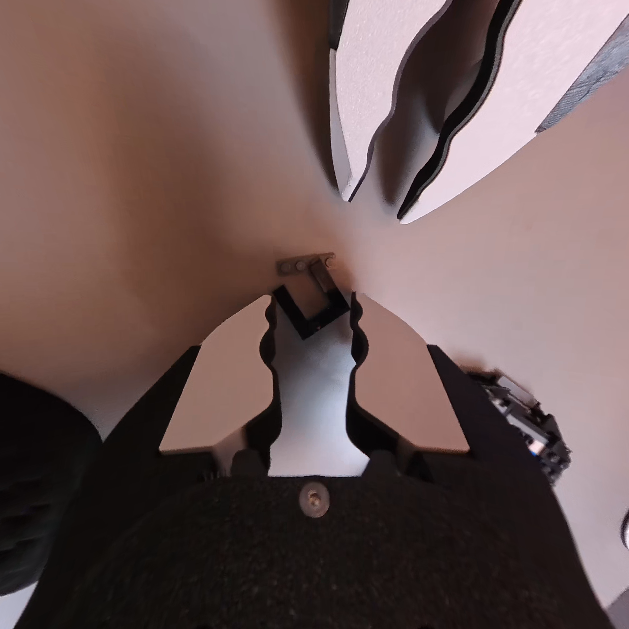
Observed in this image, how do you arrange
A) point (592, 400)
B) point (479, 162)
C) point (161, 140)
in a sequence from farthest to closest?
1. point (592, 400)
2. point (161, 140)
3. point (479, 162)

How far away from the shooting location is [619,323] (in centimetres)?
16.5

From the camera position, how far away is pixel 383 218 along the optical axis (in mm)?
144

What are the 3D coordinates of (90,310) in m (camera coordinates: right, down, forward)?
(-0.120, -0.002, 0.141)

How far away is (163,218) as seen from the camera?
13.6 centimetres

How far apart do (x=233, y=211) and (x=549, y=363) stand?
8.30 inches

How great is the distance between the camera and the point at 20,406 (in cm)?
13.7

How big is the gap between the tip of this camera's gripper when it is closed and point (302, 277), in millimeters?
14

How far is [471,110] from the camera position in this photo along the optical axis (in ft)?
0.291

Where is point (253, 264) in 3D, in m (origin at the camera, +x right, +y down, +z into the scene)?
(-0.033, -0.027, 0.143)

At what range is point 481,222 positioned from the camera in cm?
14.8

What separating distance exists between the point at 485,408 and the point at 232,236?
0.131m

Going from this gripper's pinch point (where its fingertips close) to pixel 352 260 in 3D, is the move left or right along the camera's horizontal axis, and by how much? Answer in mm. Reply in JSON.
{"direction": "right", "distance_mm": 21}

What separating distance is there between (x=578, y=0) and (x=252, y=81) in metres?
0.119

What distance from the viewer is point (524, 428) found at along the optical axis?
0.146 meters

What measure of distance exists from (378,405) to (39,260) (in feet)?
0.585

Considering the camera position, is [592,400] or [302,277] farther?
[592,400]

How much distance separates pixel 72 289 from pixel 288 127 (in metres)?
0.140

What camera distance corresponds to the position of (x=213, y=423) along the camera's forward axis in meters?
0.068

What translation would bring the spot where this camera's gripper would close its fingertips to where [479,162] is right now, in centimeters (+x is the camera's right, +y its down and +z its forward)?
(6.2, -4.9, -4.5)

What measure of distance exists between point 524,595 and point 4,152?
231mm

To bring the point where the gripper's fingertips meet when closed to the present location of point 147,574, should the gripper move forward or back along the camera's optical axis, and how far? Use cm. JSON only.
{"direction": "back", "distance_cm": 10.3}

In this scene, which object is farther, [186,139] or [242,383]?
[186,139]

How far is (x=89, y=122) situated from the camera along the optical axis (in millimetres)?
125

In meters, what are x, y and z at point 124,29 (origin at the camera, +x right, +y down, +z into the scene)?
(-0.086, -0.129, 0.120)

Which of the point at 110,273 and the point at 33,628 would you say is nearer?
the point at 33,628

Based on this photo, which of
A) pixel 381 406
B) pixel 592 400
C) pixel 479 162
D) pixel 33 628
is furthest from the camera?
pixel 592 400
